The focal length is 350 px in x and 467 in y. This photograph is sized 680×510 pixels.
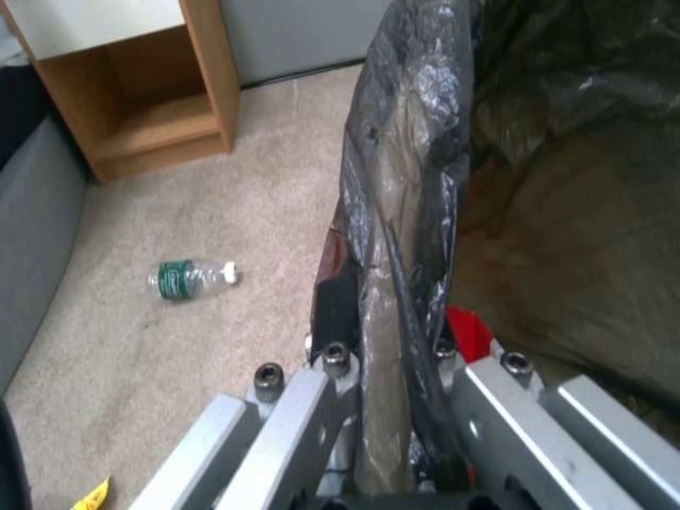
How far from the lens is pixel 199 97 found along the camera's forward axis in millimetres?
1075

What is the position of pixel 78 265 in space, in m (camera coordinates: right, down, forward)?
(-0.613, 0.006, 0.816)

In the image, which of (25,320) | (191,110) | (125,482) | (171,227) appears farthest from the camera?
(191,110)

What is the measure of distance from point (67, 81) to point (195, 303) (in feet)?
1.966

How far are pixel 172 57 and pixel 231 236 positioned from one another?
1.970ft

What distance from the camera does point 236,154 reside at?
0.997 meters

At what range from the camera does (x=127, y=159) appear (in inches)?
38.92

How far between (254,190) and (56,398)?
0.511m

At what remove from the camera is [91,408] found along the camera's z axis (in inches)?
23.84

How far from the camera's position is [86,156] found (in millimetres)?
940

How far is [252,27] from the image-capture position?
112.3 cm

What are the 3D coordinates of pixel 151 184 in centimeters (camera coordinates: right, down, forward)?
(-52.0, -16.0, 96.5)

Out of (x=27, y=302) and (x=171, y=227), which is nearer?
(x=27, y=302)

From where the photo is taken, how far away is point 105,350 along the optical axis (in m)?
0.671

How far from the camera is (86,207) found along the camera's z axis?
942mm

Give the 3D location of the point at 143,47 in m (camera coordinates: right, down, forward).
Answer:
(-0.605, -0.498, 1.069)

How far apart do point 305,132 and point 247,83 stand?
0.357 m

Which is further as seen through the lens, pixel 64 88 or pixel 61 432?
pixel 64 88

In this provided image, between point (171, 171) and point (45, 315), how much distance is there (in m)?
0.404

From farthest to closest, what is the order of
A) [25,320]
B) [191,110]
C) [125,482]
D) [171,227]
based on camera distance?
1. [191,110]
2. [171,227]
3. [25,320]
4. [125,482]

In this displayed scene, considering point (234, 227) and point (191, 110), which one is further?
point (191, 110)

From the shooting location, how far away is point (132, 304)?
0.729 m

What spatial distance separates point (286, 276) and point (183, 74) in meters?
0.747
